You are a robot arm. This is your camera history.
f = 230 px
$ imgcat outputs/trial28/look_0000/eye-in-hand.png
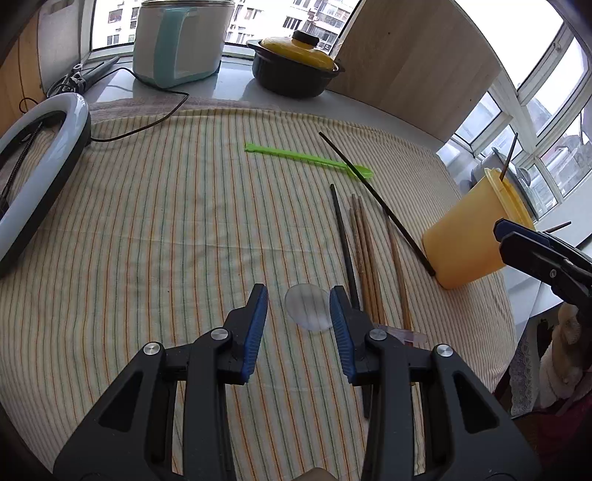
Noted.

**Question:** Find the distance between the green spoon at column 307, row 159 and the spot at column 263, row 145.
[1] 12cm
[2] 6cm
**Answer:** 2

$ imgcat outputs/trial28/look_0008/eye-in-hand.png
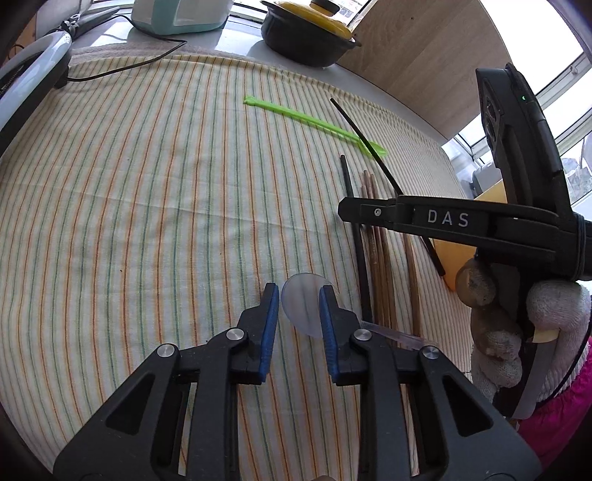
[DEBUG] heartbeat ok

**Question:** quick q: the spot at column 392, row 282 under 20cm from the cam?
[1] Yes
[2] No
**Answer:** 1

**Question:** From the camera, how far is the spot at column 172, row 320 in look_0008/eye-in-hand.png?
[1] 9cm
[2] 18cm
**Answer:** 1

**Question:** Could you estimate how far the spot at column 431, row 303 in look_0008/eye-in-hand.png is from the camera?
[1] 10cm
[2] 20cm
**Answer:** 2

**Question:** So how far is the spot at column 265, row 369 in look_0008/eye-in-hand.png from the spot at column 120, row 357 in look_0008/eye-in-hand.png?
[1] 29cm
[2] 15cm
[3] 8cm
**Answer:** 3

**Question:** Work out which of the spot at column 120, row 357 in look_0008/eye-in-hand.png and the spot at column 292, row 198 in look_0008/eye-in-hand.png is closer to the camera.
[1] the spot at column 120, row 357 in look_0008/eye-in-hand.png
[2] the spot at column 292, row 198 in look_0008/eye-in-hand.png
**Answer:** 1

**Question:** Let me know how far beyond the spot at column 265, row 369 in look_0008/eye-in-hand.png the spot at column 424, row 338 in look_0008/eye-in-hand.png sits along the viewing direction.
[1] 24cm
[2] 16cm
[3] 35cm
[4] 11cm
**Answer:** 4

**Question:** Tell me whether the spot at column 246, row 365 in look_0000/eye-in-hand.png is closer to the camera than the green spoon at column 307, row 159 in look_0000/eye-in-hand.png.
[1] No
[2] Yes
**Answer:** 2

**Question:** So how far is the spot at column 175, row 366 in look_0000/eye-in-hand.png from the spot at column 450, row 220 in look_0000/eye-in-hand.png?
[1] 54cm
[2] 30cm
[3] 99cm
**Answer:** 2

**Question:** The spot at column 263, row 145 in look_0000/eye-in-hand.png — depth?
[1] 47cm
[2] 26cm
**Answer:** 2

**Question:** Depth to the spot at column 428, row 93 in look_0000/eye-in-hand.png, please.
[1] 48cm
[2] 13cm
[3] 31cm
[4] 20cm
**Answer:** 1

